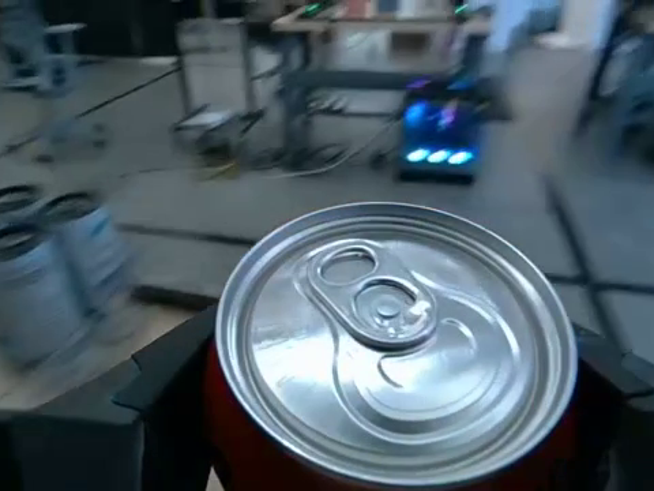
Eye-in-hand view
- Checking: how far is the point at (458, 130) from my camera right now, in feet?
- Close to 8.4 feet.
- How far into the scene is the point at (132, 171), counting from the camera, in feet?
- Roughly 9.5 feet from the viewpoint.
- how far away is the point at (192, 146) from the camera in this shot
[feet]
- Roughly 10.3 feet.
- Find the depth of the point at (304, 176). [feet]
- 9.2 feet or so.
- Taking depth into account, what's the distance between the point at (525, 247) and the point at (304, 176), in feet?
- Around 4.4 feet, point to point.
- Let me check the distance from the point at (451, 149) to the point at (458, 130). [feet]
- approx 0.4 feet
